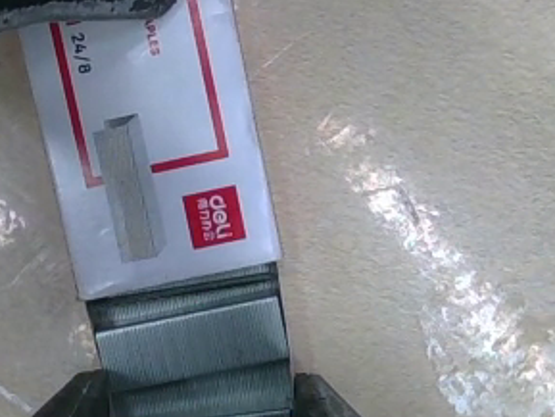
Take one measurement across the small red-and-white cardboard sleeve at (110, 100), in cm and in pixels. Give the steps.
Physical size ≈ 3.7 cm
Opposite edges: (39, 115), (244, 74)
Size in the image = √((244 - 39)² + (115 - 74)²) = 209 px
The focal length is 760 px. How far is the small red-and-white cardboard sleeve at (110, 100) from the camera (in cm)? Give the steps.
Depth = focal length · physical size / size in the image = 760 · 3.7 / 209 = 13.5 cm
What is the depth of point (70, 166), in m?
0.14
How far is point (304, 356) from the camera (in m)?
0.15
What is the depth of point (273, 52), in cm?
14.6
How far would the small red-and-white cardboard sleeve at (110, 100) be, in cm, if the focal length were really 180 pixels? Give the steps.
Depth = focal length · physical size / size in the image = 180 · 3.7 / 209 = 3.2 cm
